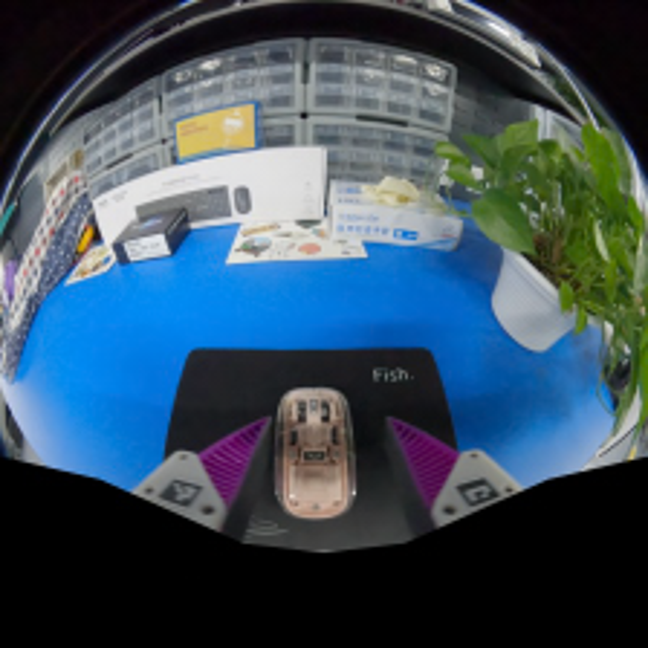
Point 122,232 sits 35.3 cm from the camera.
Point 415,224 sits 36.8 cm from the camera.
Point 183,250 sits 38.7 cm from the camera.
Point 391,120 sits 34.5 cm from the camera.
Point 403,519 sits 14.3 cm from the camera.
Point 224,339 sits 26.1 cm from the camera.
